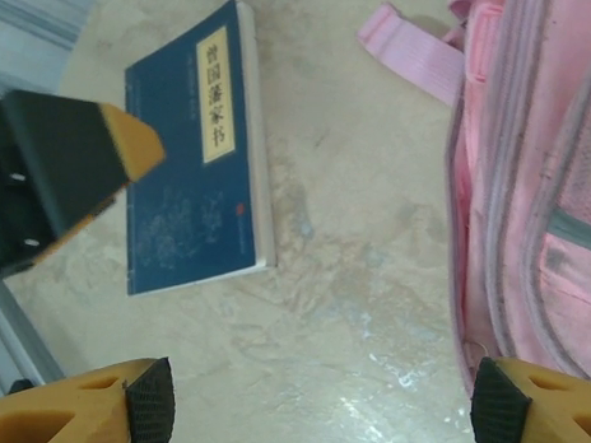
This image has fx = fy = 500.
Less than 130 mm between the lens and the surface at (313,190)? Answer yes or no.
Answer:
No
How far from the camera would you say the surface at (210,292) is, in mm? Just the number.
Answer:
336
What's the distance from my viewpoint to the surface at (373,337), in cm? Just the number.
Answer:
26.3
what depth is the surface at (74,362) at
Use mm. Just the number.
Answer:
414
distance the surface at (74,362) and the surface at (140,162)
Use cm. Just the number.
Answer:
25.9
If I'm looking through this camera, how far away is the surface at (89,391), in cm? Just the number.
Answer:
8.0
